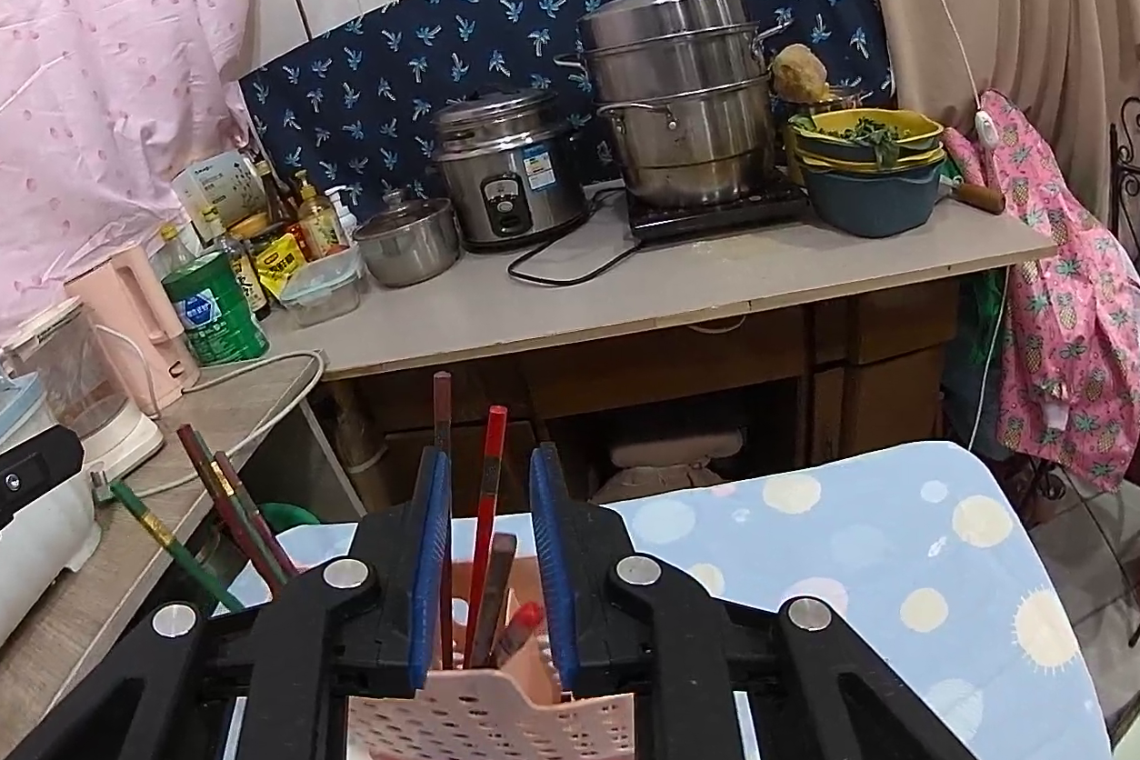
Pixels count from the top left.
Operator: To pick up the rice cooker, how wide is it across?
Robot: Something like 22.5 cm.
Operator: camera to the red chopstick at (495, 435) distance pls
Robot: It's 22.8 cm away.
Operator: Which is further off, the rice cooker or the pink perforated utensil basket?
Robot: It would be the rice cooker.
